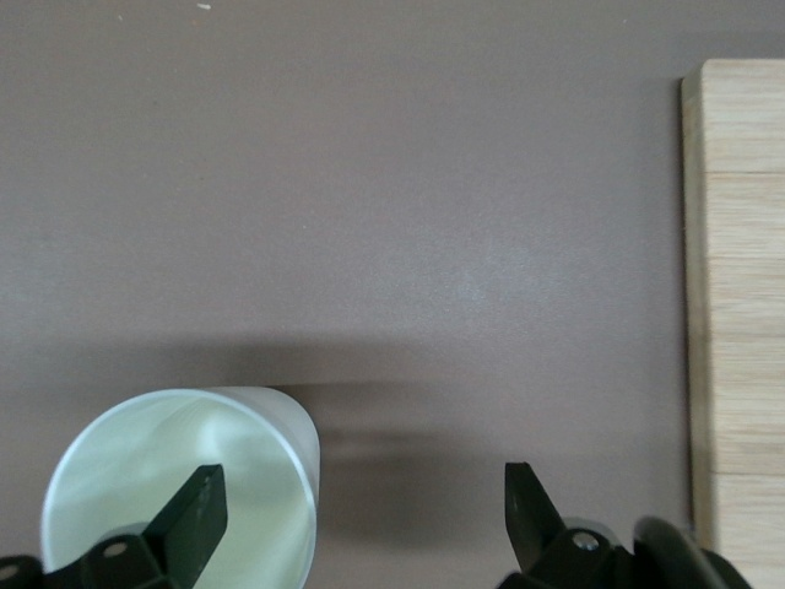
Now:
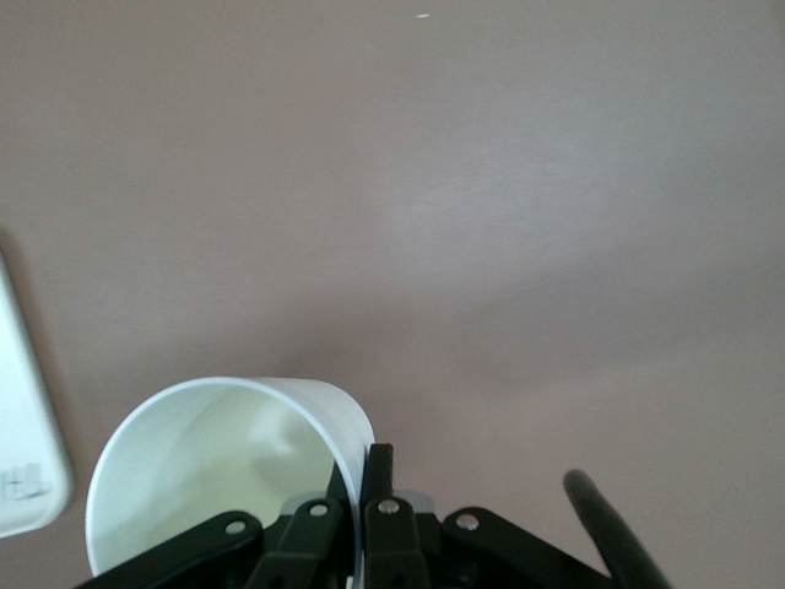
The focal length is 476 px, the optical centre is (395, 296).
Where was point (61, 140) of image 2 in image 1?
out of view
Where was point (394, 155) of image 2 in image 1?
[98, 168]
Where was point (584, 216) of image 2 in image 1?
[324, 337]
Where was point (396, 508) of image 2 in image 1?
on the gripper
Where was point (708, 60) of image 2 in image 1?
[546, 189]
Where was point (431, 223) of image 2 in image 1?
[113, 276]
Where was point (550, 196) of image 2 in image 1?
[286, 294]
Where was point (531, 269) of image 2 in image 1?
[228, 386]
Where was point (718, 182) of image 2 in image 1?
[517, 351]
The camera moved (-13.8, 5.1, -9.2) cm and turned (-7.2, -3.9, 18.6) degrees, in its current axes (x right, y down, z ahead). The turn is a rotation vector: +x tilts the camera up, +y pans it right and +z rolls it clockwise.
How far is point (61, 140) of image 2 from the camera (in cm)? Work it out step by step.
In image 1: out of view, so can't triangulate
Estimated depth ≈ 32.1 cm
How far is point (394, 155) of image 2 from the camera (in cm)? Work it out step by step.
In image 1: (98, 168)
Lens distortion: small
With the camera's turn undone = (98, 168) rotated by (7.2, 3.9, -18.6) degrees = (99, 206)
Shift in x = 99 − 394 = -295 px
Pixels from centre = 99 − 395 = -296 px
Depth = (focal length × move right − pixels from centre × move ahead) ÷ shift = (476 × (-13.8) − (-296) × (-9.2)) ÷ (-295) = (-6568.8 − 2723.2) ÷ (-295) = -9292 ÷ (-295) = 31.5 cm
